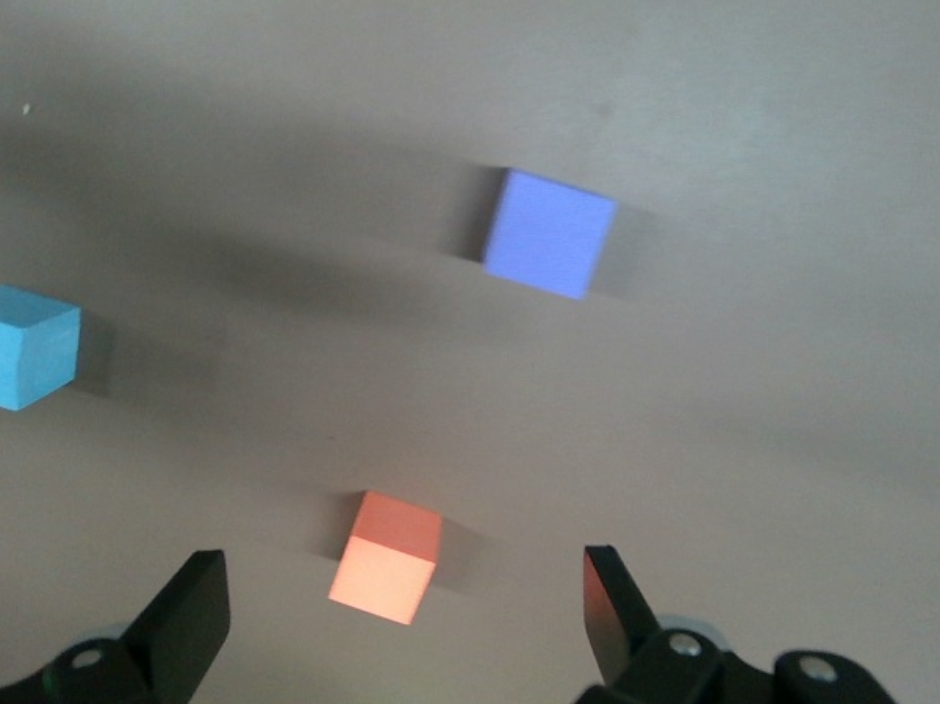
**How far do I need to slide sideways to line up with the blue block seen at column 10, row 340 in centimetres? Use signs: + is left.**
27.0

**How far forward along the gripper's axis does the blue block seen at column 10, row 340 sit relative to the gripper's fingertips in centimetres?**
23.3

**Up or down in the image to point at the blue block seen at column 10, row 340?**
up

